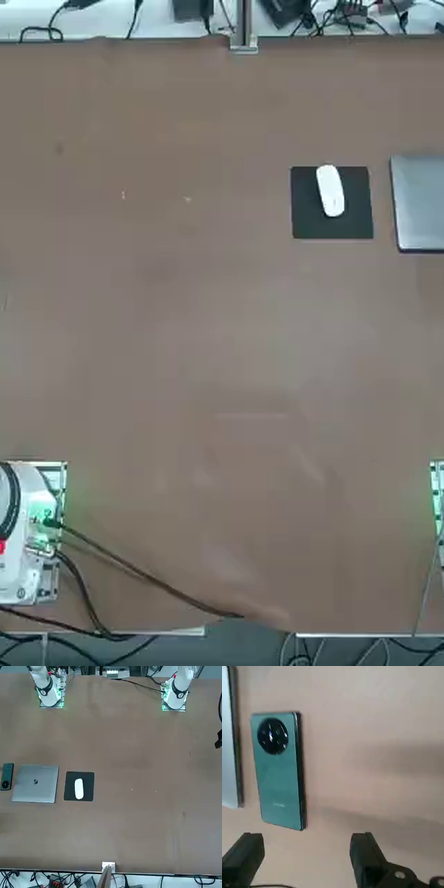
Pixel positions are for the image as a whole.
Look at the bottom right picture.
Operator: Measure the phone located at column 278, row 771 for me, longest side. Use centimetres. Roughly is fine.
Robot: about 15 centimetres
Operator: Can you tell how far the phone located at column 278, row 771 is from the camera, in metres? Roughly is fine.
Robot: about 0.26 metres
